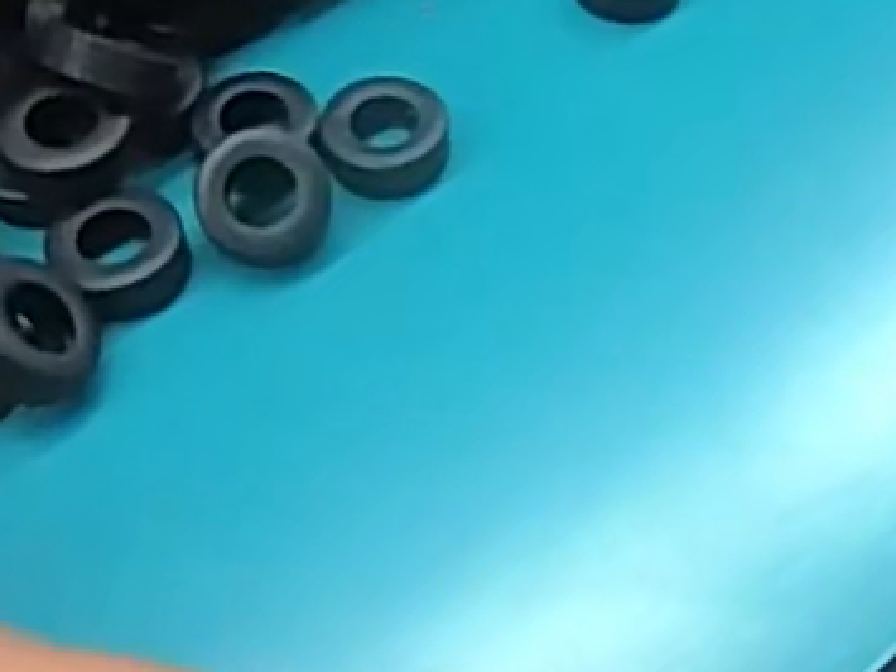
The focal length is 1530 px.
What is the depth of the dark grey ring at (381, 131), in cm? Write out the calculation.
Endpoints: (311, 138), (450, 138)
True span: about 4.1 cm
Apparent span = 450 - 311 = 139 px
Distance = focal length * true span / apparent span = 1530 * 4.1 / 139 = 45.1 cm
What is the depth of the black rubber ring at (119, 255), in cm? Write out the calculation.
Endpoints: (45, 255), (191, 255)
True span: about 4.1 cm
Apparent span = 191 - 45 = 146 px
Distance = focal length * true span / apparent span = 1530 * 4.1 / 146 = 43.0 cm
